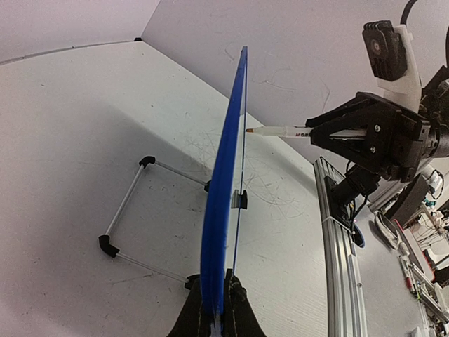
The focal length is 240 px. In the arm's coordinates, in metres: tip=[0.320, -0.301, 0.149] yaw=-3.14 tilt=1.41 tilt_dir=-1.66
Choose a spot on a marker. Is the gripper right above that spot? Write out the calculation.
Marker: at (278, 131)
Where the gripper would land: (135, 335)
Offset right in the picture ≈ 0.045 m
Offset up in the picture ≈ 0.139 m
Picture right, in the arm's axes = (cos(yaw), sin(yaw)) = (cos(-3.14), sin(-3.14)) = (-1.000, -0.002)
Picture up, in the arm's axes = (-sin(yaw), cos(yaw)) = (0.002, -1.000)
Move = offset right * picture right + offset up * picture up = 0.045 * (-1.000, -0.002) + 0.139 * (0.002, -1.000) = (-0.045, -0.139) m
New position = tip + move = (0.320, -0.301) + (-0.045, -0.139) = (0.275, -0.440) m
Distance to move = sqrt((-0.045)^2 + (-0.139)^2) = 0.146 m
Lined up (within 0.02 m)? 0.146 >= 0.02, so no
